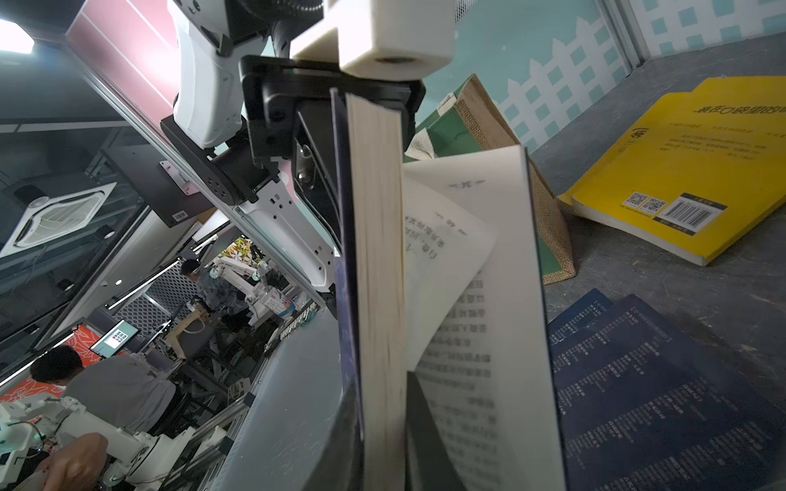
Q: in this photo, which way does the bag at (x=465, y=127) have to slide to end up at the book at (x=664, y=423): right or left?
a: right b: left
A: a
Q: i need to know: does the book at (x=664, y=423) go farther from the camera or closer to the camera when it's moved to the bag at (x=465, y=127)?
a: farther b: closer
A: a
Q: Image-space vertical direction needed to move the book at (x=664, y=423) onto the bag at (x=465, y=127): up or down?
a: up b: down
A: a
